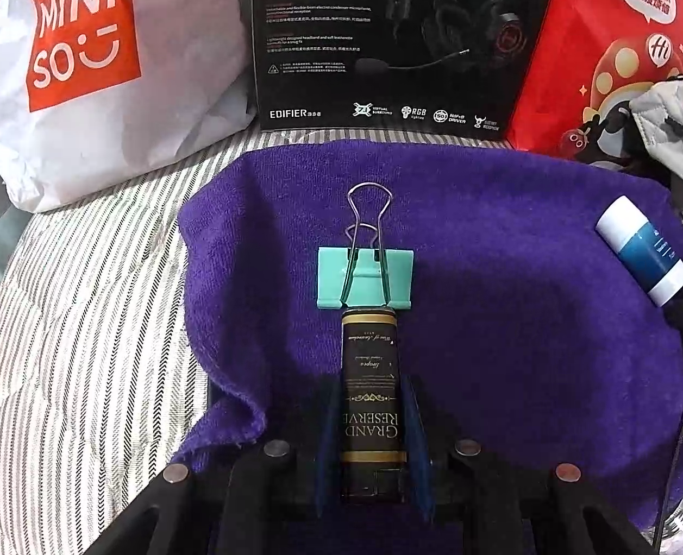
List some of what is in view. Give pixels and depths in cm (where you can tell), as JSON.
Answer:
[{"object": "striped sheet", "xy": [76, 302]}, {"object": "white MINISO bag", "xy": [87, 48]}, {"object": "small black bottle", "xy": [370, 378], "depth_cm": 11.7}, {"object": "purple towel", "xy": [512, 330], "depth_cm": 14.2}, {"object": "red bag", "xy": [619, 31]}, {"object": "balm tube", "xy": [641, 251], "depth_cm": 15.0}]

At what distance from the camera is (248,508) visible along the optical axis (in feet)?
0.176

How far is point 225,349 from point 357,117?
0.211 metres

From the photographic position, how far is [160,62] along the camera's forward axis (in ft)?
0.471

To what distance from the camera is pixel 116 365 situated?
0.135m

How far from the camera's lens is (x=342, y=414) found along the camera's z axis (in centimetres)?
10.8

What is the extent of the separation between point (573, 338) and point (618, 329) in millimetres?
39

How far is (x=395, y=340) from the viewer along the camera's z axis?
126 millimetres

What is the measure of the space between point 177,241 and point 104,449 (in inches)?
4.84

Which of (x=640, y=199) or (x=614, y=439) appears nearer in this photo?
(x=614, y=439)

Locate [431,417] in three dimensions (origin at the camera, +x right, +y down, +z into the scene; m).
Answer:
(0.025, 0.040, 0.086)

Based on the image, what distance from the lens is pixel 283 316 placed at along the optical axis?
14.1 centimetres

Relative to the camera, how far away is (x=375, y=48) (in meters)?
0.195

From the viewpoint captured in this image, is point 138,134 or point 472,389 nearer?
point 472,389

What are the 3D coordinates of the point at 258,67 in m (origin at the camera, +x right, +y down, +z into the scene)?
(-0.063, -0.153, 0.203)

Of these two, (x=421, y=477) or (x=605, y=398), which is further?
(x=605, y=398)

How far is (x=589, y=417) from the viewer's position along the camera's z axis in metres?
0.114

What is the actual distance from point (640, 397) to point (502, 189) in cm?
15.0
